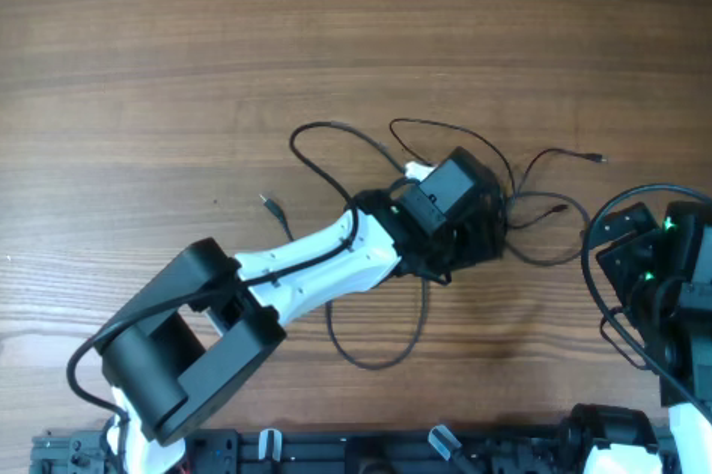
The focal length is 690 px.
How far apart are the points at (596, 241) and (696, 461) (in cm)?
25.1
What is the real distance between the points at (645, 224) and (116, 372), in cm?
50.7
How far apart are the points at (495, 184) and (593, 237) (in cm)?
11.6
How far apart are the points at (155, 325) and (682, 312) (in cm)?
40.5
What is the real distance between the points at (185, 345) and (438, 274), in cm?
40.0
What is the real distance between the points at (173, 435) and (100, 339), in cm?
8.6
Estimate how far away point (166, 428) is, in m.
0.46
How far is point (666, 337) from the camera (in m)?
0.52
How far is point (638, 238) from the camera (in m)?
0.66
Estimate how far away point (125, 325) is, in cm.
47.5
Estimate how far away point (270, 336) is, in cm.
45.2
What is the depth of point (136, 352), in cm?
47.2
